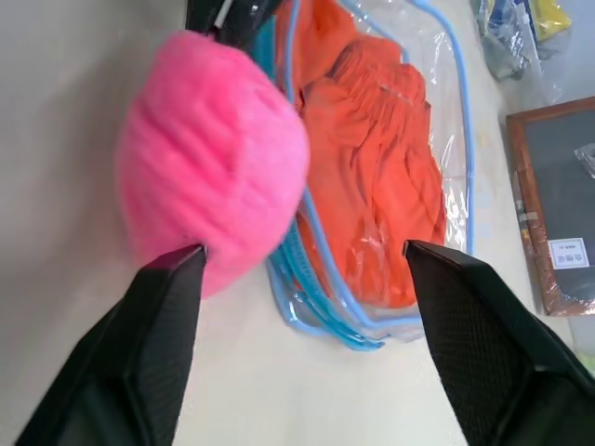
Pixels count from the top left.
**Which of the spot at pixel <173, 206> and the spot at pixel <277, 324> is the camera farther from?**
spot at pixel <277, 324>

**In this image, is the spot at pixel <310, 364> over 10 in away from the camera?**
No.

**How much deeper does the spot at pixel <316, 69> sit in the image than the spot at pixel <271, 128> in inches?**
4

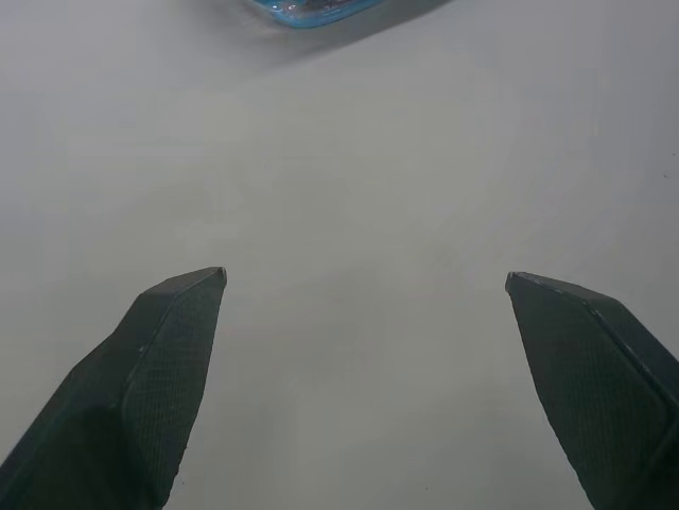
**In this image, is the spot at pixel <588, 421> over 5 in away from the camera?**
No.

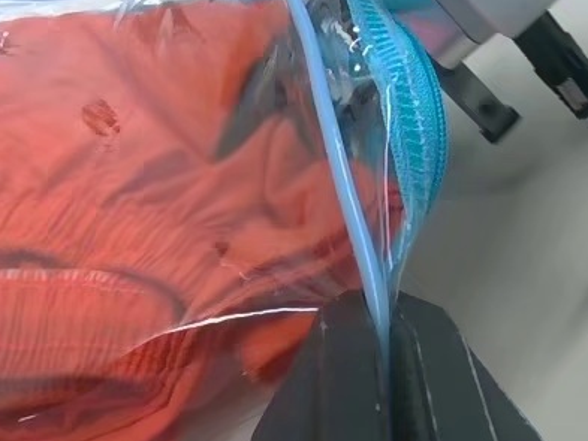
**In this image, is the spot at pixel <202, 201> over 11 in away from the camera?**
No.

